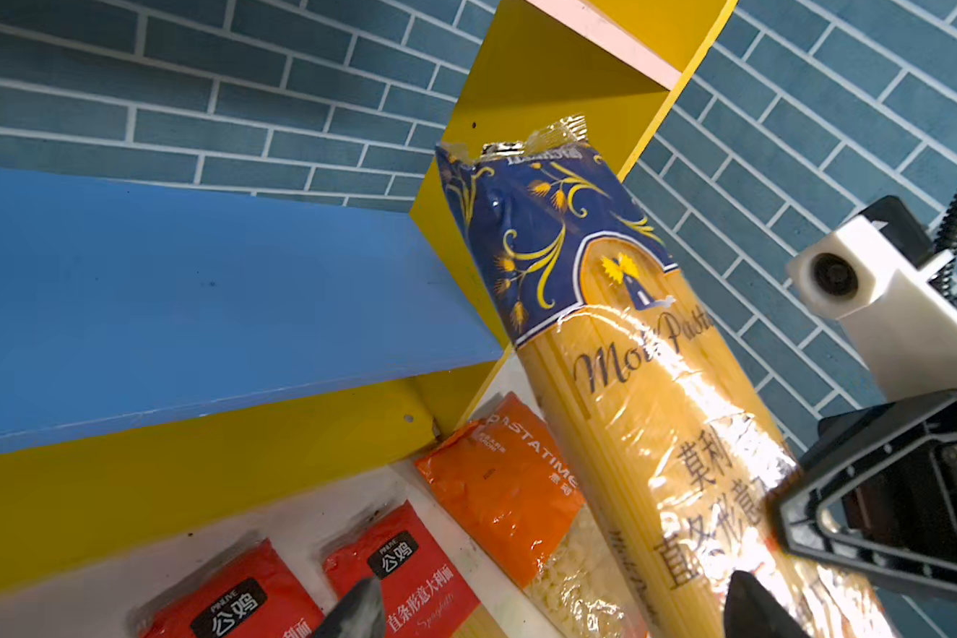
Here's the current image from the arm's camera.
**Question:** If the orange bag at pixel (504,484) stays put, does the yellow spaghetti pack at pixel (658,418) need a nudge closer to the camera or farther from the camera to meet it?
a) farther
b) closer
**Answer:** a

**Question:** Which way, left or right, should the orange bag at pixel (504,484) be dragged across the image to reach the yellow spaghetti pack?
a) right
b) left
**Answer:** a

